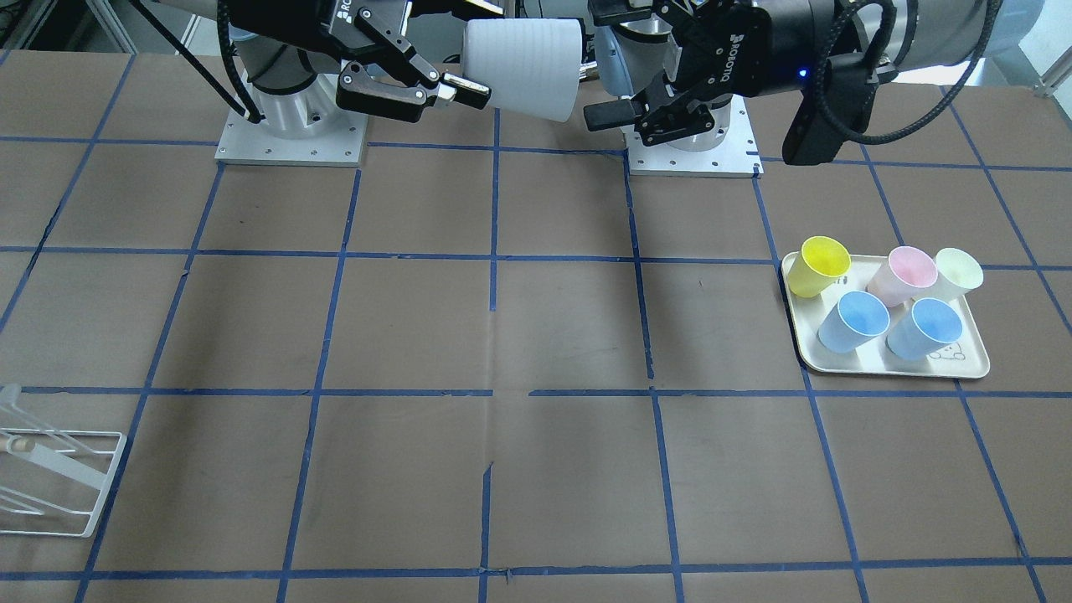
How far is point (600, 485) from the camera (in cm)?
79.6
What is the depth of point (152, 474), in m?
0.772
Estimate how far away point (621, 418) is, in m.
0.838
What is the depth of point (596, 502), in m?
0.780
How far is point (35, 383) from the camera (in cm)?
82.8
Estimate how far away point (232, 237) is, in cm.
96.5
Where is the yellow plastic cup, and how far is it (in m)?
(820, 262), 0.946 m
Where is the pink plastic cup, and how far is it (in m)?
(908, 270), 0.937 m
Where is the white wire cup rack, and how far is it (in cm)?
(98, 461), 77.4 cm
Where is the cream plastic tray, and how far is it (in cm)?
(964, 353), 91.2 cm
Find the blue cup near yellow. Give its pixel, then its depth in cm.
(858, 316), 89.8 cm
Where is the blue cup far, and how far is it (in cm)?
(932, 325), 89.0 cm
